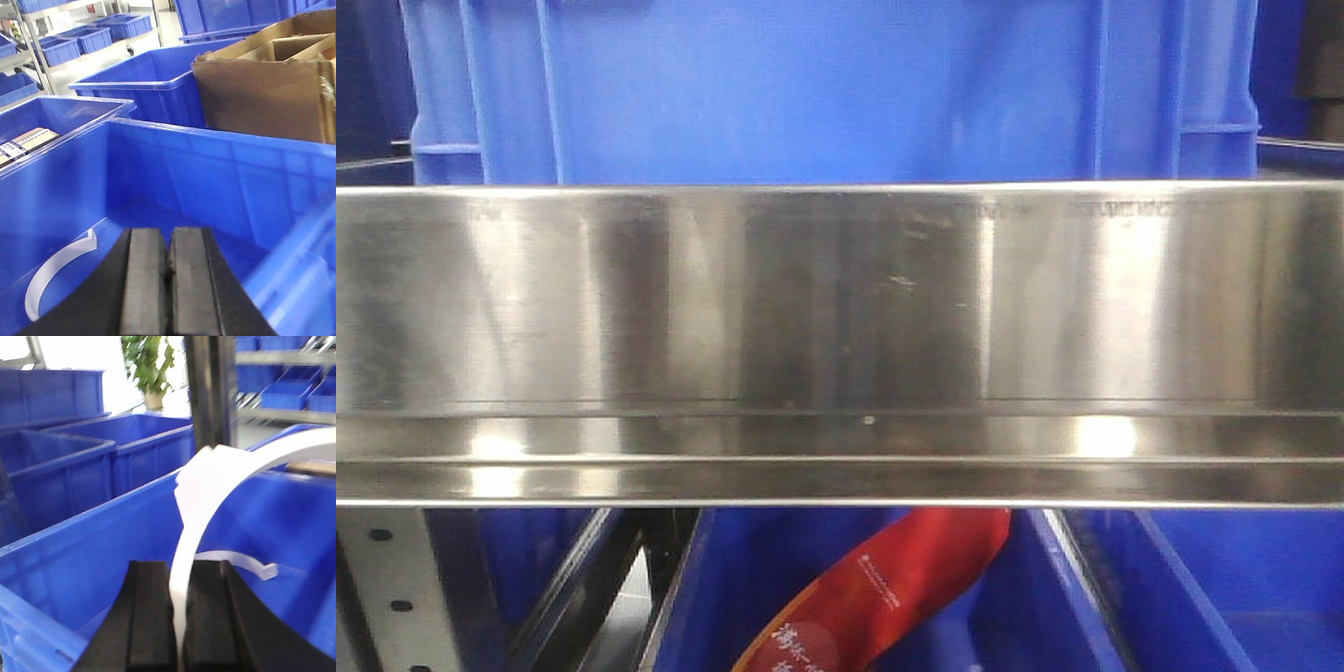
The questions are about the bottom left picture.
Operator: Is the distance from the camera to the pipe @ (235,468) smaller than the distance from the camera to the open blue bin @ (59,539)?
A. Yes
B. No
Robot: A
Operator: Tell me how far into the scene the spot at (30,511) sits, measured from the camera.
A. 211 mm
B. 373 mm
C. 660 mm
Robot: C
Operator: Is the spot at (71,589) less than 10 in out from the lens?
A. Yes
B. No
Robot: B
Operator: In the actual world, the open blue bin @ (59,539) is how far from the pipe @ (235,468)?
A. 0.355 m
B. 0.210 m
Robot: A
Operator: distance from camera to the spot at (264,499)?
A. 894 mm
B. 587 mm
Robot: B
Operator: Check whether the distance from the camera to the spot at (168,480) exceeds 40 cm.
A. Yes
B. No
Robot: A
